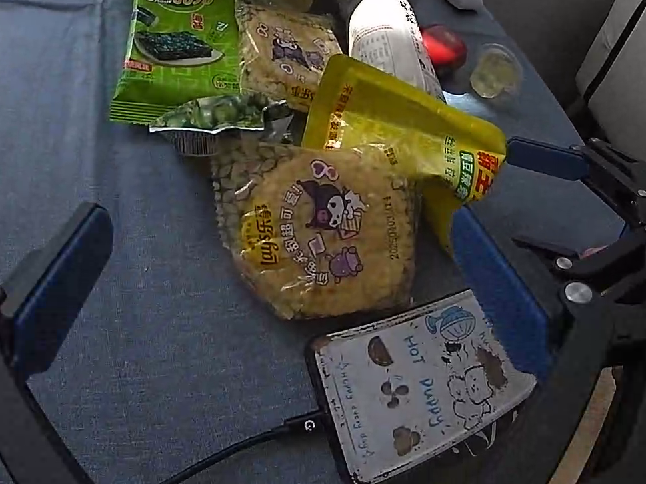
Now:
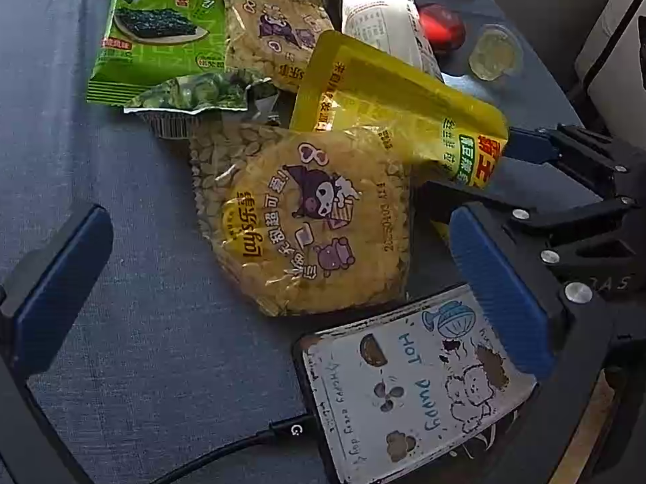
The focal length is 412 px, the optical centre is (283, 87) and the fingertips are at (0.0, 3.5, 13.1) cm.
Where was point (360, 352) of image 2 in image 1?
[368, 353]
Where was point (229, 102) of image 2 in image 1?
[247, 123]
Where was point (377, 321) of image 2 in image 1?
[383, 324]
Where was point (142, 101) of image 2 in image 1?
[166, 121]
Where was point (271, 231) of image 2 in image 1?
[286, 240]
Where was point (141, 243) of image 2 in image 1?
[164, 253]
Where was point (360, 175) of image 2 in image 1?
[367, 189]
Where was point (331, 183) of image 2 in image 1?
[341, 196]
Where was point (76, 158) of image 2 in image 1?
[100, 173]
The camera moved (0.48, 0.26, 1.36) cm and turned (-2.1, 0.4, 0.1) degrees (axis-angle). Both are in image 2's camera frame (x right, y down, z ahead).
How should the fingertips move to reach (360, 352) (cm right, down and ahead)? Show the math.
In image 1: (368, 353)
Lens distortion: too large to triangulate
Estimated depth ≈ 13.6 cm
Right of the camera ≈ 3.1 cm
Down from the camera ≈ 10.5 cm
From the fingertips = (right, down, depth) - fingertips = (3.1, 10.5, 13.6) - (0.0, 3.5, 13.1) = (3.1, 7.0, 0.5) cm
Would closing now pinch that exact spot? no
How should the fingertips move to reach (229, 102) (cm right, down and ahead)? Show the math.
In image 1: (247, 123)
Lens distortion: small
With the camera's turn undone = (247, 123) rotated by (2.1, -0.4, -0.1) degrees = (244, 108)
Parallax in x = 244 - 229 = 15 px
Pixels from centre = 244 - 283 = -39 px
Depth = (focal length × move right - pixels from centre × move ahead) / parallax = (412 × 0.48 - (-39) × 1.36) / 15 = (197.76 - (-53.04)) / 15 = 250.8 / 15 = 16.7 cm
Right of the camera = (x - centre x) × depth / focal length = (229 - 283) × 16.7 / 412 = -2.2 cm
Down from the camera = (y - centre y) × depth / focal length = (102 - 87) × 16.7 / 412 = 0.6 cm
From the fingertips = (right, down, depth) - fingertips = (-2.2, 0.6, 16.7) - (0.0, 3.5, 13.1) = (-2.2, -2.9, 3.6) cm
Would closing now pinch that exact spot? no
